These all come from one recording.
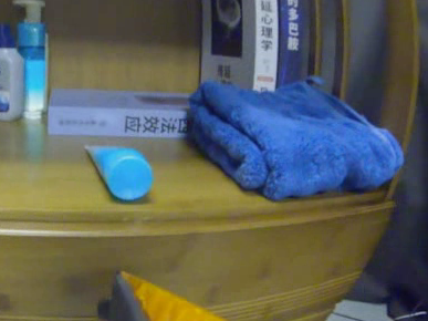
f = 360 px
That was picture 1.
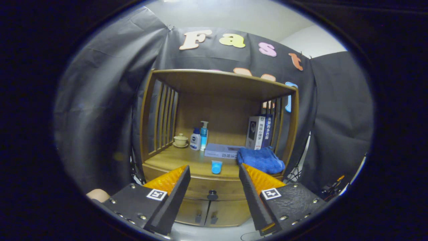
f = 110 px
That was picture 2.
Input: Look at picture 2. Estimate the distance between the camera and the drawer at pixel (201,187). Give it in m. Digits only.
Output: 0.312
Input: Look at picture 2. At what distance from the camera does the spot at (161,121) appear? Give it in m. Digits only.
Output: 0.465
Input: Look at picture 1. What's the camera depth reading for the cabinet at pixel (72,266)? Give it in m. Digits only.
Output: 0.204
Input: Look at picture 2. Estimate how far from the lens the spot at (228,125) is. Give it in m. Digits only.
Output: 0.698
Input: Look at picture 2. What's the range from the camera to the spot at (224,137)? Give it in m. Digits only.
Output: 0.699
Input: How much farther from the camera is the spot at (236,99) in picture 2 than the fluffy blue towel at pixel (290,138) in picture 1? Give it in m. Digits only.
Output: 0.418
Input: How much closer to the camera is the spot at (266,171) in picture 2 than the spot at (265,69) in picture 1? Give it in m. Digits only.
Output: 0.119
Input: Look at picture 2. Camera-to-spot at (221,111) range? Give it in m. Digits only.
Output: 0.693
